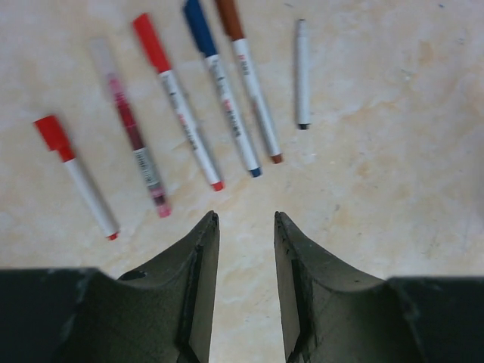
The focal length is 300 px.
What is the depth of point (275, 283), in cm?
28.3
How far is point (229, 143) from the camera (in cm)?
24.4
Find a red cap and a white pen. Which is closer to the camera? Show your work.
Red cap: at (144, 26), depth ≈ 20.4 cm
White pen: at (303, 96), depth ≈ 24.0 cm
Compare the depths: 20.4 < 24.0
Closer to the camera: red cap
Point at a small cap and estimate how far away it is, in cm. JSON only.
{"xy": [255, 173], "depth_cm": 24.5}
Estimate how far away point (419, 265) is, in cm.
30.6
